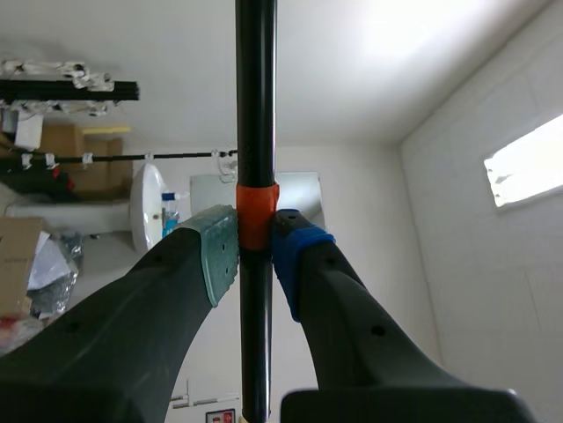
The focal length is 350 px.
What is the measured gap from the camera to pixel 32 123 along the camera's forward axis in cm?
162.7

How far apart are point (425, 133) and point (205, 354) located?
2.004 metres

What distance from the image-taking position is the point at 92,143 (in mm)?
2080

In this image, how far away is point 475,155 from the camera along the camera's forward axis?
1.889m

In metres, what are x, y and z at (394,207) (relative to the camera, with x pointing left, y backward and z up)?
(-0.799, -2.561, 0.015)

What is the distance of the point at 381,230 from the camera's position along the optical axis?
249.3 cm

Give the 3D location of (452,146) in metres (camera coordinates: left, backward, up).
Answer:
(-1.000, -2.067, 0.379)

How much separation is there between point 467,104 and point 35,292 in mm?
2435

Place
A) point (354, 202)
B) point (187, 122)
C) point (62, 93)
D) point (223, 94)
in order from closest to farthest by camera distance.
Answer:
point (62, 93) < point (223, 94) < point (187, 122) < point (354, 202)

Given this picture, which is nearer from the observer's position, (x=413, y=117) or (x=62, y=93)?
(x=62, y=93)

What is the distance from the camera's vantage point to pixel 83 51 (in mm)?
1454

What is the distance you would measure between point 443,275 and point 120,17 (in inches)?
88.02

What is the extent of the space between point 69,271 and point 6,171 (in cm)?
56.6

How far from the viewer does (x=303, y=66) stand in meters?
1.694

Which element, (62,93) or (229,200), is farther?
(229,200)

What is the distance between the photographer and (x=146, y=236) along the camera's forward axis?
1.914 m

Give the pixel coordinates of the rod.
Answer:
[254, 106]

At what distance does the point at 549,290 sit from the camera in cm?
150.1
